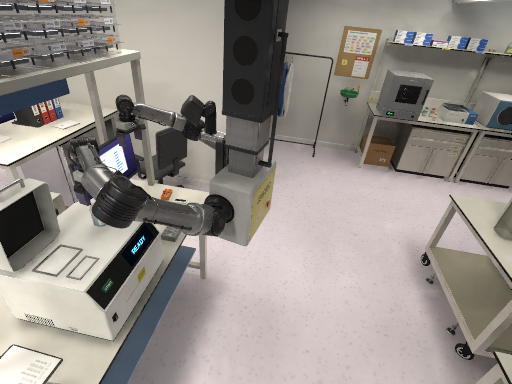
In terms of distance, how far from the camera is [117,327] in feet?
3.786

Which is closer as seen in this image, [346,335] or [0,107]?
[0,107]

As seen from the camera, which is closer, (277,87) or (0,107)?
(277,87)

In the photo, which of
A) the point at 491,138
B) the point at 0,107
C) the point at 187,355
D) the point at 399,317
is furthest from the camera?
the point at 491,138

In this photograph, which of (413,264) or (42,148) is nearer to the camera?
(42,148)

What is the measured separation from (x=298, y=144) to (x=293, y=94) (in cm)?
89.8

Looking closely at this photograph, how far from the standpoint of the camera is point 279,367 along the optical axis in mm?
1984

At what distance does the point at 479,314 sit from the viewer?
2.205 metres

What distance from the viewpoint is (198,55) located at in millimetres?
2961

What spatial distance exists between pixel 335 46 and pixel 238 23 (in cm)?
422.8

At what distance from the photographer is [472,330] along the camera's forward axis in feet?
6.835

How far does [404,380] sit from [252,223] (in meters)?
1.793

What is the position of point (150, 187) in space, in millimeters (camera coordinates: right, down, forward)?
(-780, -33, 2109)

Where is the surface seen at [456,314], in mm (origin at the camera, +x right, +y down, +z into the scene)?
(1579, 965, 2245)

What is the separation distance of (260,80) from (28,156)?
2453 mm

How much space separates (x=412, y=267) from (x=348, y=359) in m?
1.317

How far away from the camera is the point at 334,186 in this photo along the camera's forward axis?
4.128m

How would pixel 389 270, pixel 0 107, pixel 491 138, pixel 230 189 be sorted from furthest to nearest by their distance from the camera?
pixel 491 138 → pixel 389 270 → pixel 0 107 → pixel 230 189

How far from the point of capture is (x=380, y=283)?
268.9 centimetres

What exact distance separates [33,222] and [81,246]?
0.197 metres

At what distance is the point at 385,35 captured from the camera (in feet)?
13.950

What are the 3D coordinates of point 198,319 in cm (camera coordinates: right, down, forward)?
(-45.0, 99.8, 223.2)

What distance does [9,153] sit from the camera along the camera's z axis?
2.351 meters
